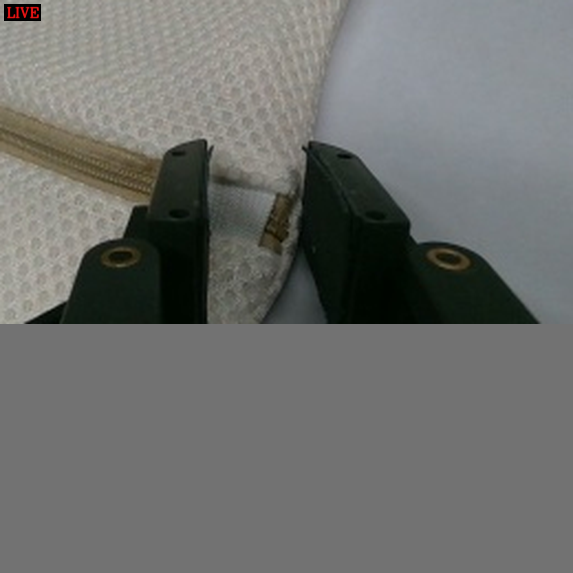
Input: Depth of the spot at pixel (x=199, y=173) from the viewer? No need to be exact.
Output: The camera depth at the spot at pixel (x=199, y=173) is 8cm.
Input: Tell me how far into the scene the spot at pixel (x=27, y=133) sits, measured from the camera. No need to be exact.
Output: From the look of it, the spot at pixel (x=27, y=133) is 12cm from the camera.
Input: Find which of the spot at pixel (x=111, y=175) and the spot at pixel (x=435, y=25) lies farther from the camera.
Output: Between the spot at pixel (x=435, y=25) and the spot at pixel (x=111, y=175), the one that lies farther from the camera is the spot at pixel (x=435, y=25).
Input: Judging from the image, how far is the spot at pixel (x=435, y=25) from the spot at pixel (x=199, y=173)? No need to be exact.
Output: The real-world distance between the spot at pixel (x=435, y=25) and the spot at pixel (x=199, y=173) is approximately 9cm.
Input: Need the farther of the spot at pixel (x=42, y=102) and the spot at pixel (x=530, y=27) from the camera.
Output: For the spot at pixel (x=42, y=102) versus the spot at pixel (x=530, y=27), the deeper object is the spot at pixel (x=530, y=27).
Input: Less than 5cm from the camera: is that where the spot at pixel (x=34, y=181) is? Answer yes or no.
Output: No
